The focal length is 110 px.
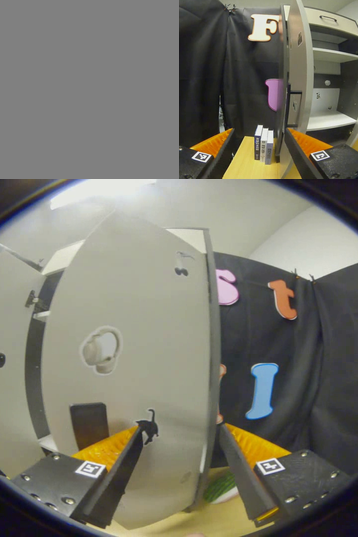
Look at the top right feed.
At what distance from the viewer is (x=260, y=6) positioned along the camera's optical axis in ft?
2.28

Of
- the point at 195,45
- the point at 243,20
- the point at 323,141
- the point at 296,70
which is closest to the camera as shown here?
the point at 296,70

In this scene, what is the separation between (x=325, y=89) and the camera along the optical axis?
28.13 inches

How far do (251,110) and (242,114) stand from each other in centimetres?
8.7

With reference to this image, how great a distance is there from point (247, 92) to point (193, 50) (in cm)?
53.4

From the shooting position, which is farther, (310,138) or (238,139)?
(238,139)

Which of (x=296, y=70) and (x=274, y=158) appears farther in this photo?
(x=274, y=158)

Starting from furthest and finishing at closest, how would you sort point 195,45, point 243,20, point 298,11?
point 243,20 > point 195,45 > point 298,11

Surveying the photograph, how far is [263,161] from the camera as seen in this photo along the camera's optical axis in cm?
54.3

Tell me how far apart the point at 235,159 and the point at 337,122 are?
705 mm

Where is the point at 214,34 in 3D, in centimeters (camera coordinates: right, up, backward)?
(-34.4, 40.4, -52.5)

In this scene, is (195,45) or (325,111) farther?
(325,111)

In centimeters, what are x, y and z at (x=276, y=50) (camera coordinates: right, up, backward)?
(6.3, 33.5, -74.8)

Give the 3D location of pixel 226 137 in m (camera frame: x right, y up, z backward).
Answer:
(-0.052, -0.072, -0.116)

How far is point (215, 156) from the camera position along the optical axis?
6.9 centimetres

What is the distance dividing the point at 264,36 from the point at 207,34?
42.4 centimetres

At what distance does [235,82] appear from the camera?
776mm

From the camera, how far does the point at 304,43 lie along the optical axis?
200mm

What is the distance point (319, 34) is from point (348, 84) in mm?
440

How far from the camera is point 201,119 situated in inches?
18.72

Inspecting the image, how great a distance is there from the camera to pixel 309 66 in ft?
0.63

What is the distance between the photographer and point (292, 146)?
0.11m

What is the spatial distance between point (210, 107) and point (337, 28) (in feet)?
3.06
